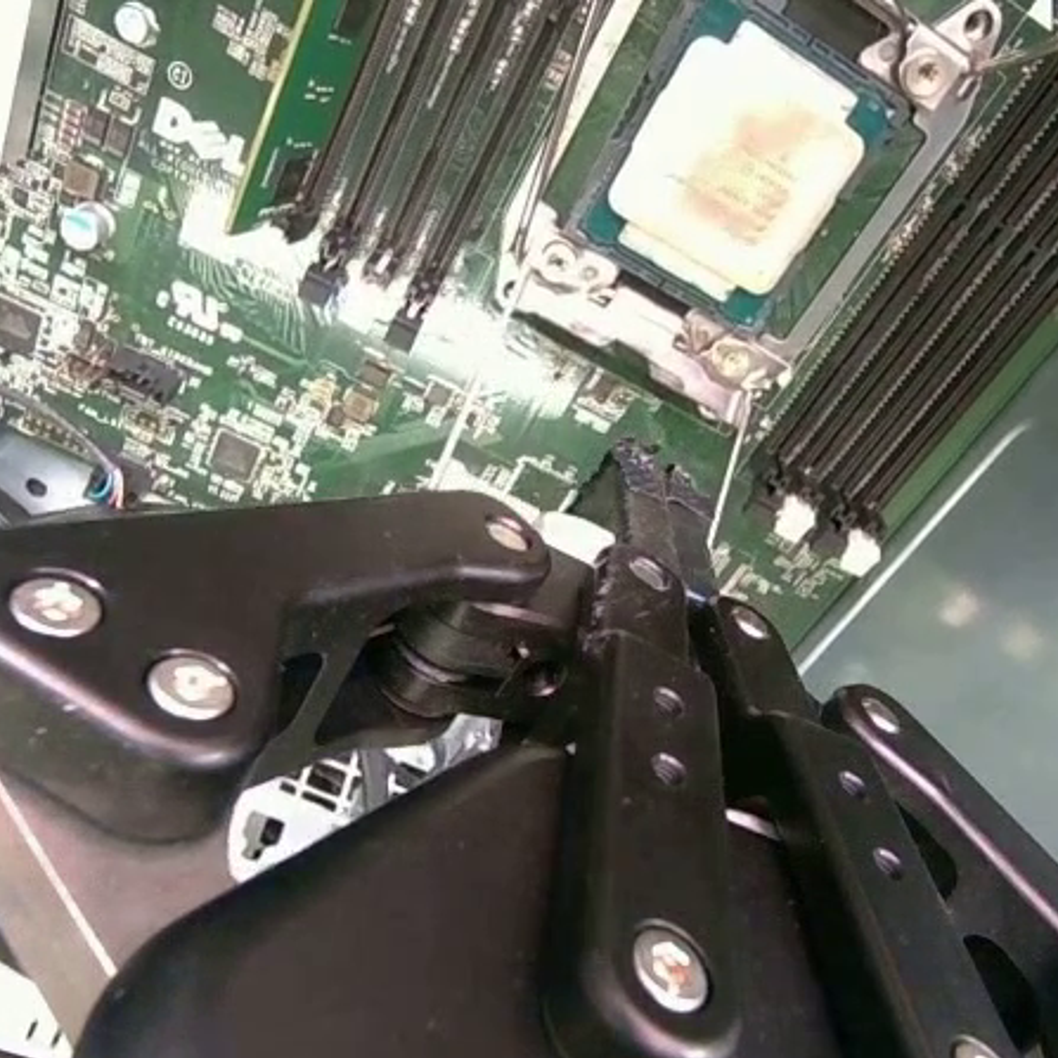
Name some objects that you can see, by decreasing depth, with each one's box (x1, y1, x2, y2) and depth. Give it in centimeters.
black memory slot: [395, 0, 580, 341], 20.9 cm
black memory slot: [277, 0, 426, 241], 20.3 cm
black memory slot: [322, 0, 466, 265], 19.6 cm
black memory slot: [369, 0, 518, 279], 19.2 cm

